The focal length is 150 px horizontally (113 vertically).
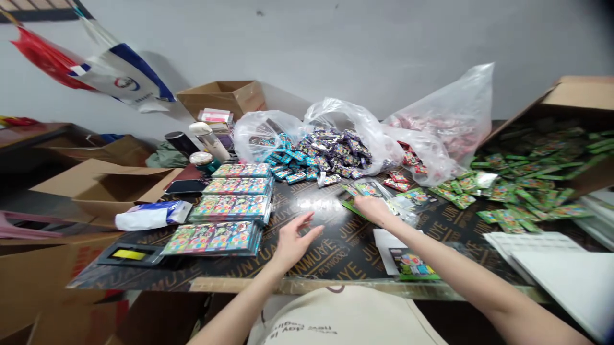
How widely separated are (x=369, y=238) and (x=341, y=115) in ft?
2.33

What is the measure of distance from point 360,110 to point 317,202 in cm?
49.5

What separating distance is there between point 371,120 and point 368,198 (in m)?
0.40

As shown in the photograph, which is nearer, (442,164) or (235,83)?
(442,164)

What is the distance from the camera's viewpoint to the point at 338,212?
1.684 feet

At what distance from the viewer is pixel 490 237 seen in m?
0.45

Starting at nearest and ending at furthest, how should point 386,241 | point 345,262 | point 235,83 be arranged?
point 345,262 < point 386,241 < point 235,83

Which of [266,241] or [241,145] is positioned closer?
[266,241]

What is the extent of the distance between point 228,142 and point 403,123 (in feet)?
2.87

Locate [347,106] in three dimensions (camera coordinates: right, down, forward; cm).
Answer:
(14.5, -34.4, 59.7)

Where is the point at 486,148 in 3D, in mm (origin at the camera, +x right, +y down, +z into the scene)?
(743, -130, 633)

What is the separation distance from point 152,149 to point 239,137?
1.49 meters

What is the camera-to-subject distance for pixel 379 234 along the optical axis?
1.463 ft

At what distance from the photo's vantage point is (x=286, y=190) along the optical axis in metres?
0.60

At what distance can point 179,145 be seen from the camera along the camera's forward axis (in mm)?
593

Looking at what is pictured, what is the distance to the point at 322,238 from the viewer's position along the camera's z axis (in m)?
0.44

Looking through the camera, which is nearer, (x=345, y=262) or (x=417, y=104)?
(x=345, y=262)

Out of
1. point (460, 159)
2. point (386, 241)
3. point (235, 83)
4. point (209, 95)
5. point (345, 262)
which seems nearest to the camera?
point (345, 262)

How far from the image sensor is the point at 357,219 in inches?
19.49

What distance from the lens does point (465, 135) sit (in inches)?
25.16

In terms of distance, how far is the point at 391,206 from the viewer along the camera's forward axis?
53.3 cm

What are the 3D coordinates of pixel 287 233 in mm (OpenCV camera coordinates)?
(-45, 161, 295)

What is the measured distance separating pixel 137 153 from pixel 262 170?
154.4 centimetres
